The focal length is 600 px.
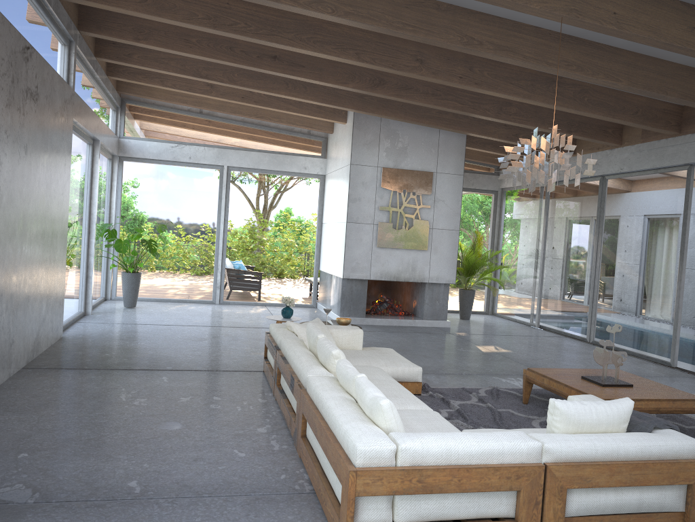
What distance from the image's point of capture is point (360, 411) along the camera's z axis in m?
3.25

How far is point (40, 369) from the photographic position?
576cm

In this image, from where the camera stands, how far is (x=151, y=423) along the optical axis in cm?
440

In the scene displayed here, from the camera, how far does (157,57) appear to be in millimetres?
8681

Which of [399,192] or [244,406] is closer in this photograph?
[244,406]

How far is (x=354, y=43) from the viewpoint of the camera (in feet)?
22.8

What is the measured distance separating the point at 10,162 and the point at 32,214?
2.85ft

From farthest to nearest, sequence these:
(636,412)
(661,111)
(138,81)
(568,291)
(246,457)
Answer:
(568,291) > (138,81) > (661,111) > (246,457) > (636,412)

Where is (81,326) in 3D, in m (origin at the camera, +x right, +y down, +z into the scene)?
(-3.63, 0.90, 8.23)

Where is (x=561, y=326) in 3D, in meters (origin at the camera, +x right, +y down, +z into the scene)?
(3.81, 1.17, 10.72)

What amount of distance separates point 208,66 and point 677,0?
20.1 feet

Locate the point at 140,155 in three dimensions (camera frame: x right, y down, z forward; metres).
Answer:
(-3.87, -1.96, 11.24)

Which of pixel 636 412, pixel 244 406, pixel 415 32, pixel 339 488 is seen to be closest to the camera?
pixel 339 488

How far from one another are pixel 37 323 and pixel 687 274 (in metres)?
12.8

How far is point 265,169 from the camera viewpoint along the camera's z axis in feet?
38.7

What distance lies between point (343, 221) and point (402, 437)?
25.0 feet

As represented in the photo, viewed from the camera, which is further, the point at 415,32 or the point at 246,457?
the point at 415,32

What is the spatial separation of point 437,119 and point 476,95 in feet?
3.92

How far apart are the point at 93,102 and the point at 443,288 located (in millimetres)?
6430

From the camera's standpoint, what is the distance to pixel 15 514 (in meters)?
2.93

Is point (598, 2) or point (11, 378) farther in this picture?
point (11, 378)

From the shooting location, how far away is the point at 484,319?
1208 centimetres

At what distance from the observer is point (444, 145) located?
10420 millimetres
